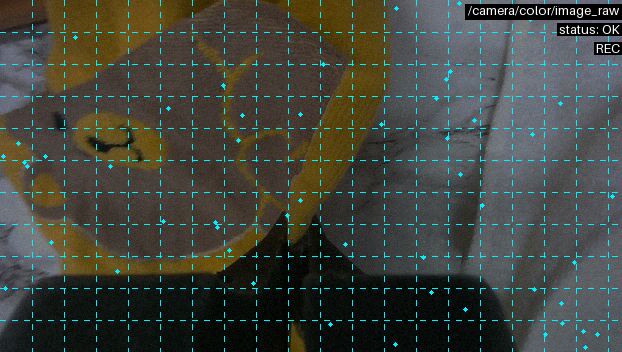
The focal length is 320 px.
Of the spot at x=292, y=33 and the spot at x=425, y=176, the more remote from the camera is the spot at x=425, y=176.
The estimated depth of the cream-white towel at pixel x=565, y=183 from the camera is 114 millimeters.
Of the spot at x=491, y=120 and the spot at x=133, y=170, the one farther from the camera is the spot at x=133, y=170.
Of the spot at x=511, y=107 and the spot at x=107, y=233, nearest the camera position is the spot at x=511, y=107.
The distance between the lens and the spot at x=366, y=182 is 155 millimeters.
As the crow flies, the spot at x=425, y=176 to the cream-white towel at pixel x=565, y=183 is 51 millimeters.
